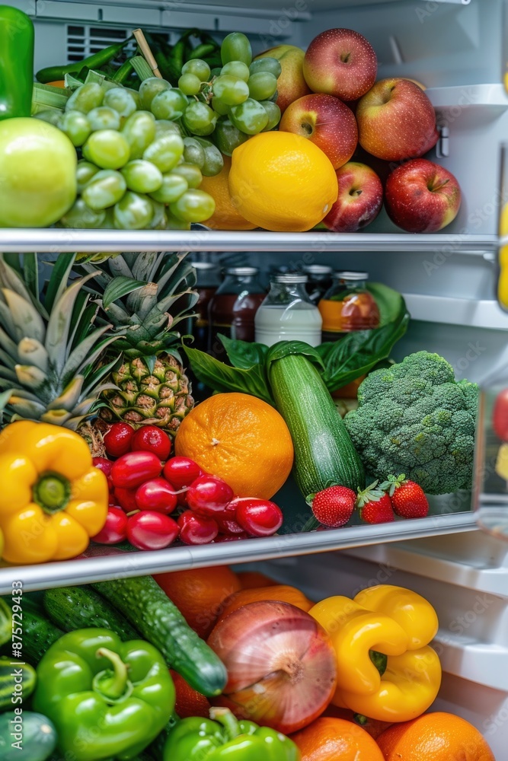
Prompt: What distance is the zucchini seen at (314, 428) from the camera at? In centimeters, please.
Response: 107.9 centimeters

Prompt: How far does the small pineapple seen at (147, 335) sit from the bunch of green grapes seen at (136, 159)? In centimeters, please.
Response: 18.3 centimeters

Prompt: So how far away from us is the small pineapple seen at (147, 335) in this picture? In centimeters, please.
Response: 106.7 centimeters

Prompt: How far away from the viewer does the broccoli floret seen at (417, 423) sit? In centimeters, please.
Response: 105.5 centimeters

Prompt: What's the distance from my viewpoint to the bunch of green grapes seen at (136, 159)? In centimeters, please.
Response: 93.6 centimeters

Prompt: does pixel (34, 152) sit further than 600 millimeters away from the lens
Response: yep

